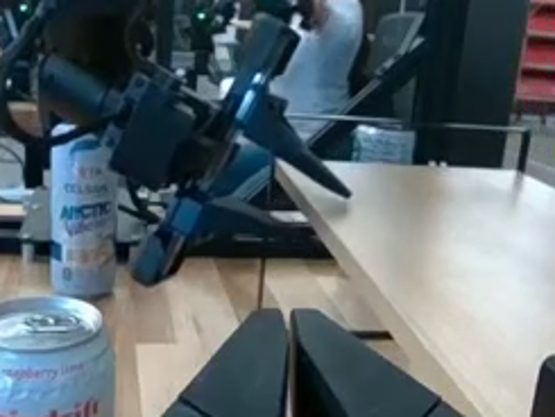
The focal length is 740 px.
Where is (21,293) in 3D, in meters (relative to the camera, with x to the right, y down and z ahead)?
(-0.230, 0.076, 0.642)

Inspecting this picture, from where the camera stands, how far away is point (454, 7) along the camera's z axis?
764mm

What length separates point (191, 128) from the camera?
428mm

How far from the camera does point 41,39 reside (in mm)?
439

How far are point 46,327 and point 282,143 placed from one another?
0.191m

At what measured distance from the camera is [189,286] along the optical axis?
699 mm

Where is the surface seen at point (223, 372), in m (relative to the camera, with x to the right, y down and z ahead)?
(-0.006, 0.018, 0.081)

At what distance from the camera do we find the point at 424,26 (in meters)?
0.773

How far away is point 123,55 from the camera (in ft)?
1.466

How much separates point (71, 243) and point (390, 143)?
0.313 m

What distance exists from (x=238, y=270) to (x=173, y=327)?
0.533 feet

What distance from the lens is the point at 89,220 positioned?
619 millimetres

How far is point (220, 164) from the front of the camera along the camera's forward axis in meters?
0.452

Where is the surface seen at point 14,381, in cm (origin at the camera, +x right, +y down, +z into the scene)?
(-10.5, 6.9, 28.4)

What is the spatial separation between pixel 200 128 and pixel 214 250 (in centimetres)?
35.9

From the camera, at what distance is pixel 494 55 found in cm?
361.7
